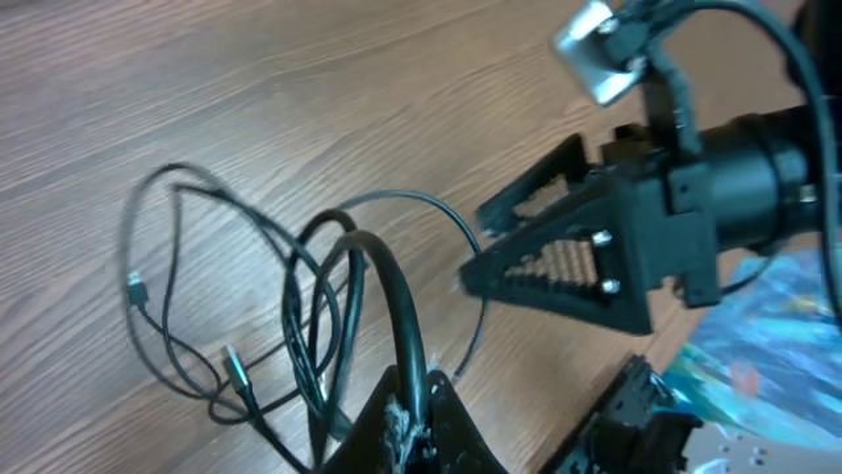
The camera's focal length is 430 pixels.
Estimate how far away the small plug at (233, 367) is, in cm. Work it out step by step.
Actual size ≈ 4.7 cm
Edges: (225, 347), (244, 391)
Apparent size = √((244 − 225)² + (391 − 347)²) = 48 px
Depth = focal length × actual size ÷ apparent size = 430 × 4.7 ÷ 48 = 42.1 cm
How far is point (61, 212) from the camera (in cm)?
39.4
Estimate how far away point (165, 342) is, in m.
0.405
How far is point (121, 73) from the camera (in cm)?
44.1
